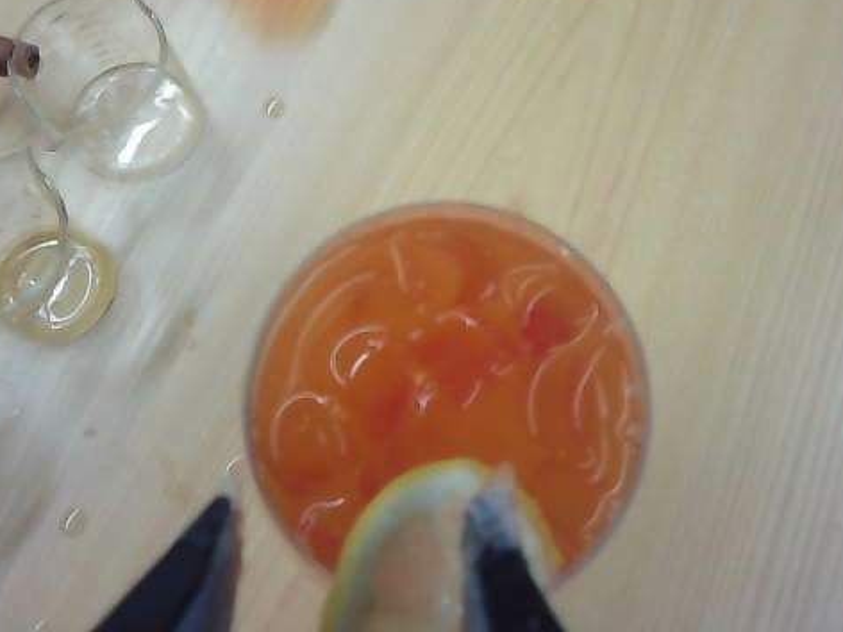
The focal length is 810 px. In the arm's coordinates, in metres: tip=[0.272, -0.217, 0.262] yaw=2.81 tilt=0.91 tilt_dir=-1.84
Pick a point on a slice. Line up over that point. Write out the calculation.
Slice: pixel (386, 561)
Where the gripper would land: (360, 532)
Gap right in the picture ≈ 0.004 m
Gap up in the picture ≈ -0.003 m
Picture right, in the arm's axes = (cos(yaw), sin(yaw)) = (cos(2.81), sin(2.81)) = (-0.946, 0.326)
Picture up, in the arm's axes = (-sin(yaw), cos(yaw)) = (-0.326, -0.946)
Move = gap right × picture right + gap up × picture up = 0.004 × (-0.946, 0.326) + (-0.003) × (-0.326, -0.946) = (-0.003, 0.004) m
New position = tip + move = (0.272, -0.217) + (-0.003, 0.004) = (0.269, -0.213) m
Length of the move = √((-0.003)² + 0.004²) = 0.005 m
Already lined up (within 0.02 m)? 0.005 < 0.02, so yes
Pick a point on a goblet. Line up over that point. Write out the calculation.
Goblet: pixel (450, 363)
Where the gripper would land: (360, 532)
Gap right in the picture ≈ 0.010 m
Gap up in the picture ≈ 0.030 m
Picture right, in the arm's axes = (cos(yaw), sin(yaw)) = (cos(2.81), sin(2.81)) = (-0.946, 0.326)
Picture up, in the arm's axes = (-sin(yaw), cos(yaw)) = (-0.326, -0.946)
Move = gap right × picture right + gap up × picture up = 0.010 × (-0.946, 0.326) + 0.030 × (-0.326, -0.946) = (-0.019, -0.025) m
New position = tip + move = (0.272, -0.217) + (-0.019, -0.025) = (0.253, -0.242) m
Length of the move = √((-0.019)² + (-0.025)²) = 0.031 m
Already lined up (within 0.02 m)? 0.031 ≥ 0.02, so no
